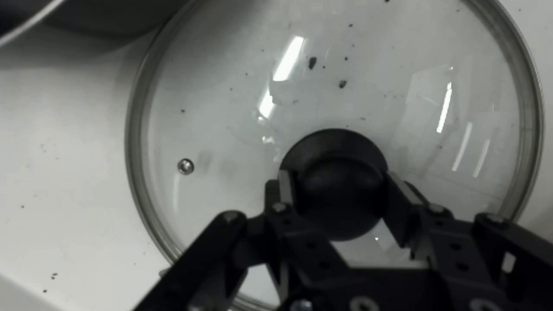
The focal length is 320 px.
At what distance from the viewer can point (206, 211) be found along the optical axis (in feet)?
0.735

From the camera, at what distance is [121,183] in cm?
22.3

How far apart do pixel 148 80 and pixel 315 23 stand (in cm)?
10.8

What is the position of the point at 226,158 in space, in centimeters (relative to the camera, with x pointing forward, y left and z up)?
(21.1, 3.3, -0.1)

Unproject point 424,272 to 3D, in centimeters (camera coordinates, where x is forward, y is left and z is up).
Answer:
(9.6, -4.5, -3.5)

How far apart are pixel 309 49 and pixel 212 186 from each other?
0.109 metres

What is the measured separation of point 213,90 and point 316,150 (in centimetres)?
7.9

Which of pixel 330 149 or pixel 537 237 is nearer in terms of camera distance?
pixel 537 237

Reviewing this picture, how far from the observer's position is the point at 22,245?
0.803ft

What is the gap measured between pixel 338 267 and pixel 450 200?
0.155 metres

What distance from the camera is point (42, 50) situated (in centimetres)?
19.5

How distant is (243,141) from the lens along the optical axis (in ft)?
0.679

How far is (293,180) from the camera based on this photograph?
6.46 inches

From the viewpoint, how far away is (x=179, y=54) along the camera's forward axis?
194mm

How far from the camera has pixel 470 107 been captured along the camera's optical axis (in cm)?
19.1

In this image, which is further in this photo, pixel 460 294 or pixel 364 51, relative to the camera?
pixel 364 51

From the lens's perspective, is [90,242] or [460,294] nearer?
[460,294]
